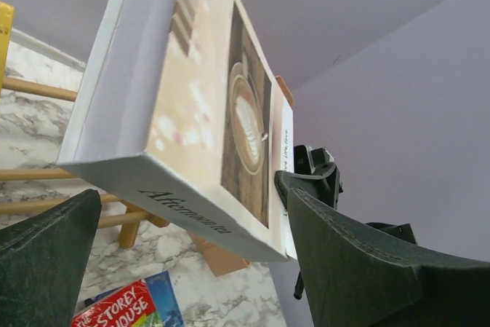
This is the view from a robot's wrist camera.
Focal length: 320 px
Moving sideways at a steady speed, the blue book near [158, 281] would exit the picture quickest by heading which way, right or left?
left

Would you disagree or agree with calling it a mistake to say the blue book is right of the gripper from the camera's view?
agree

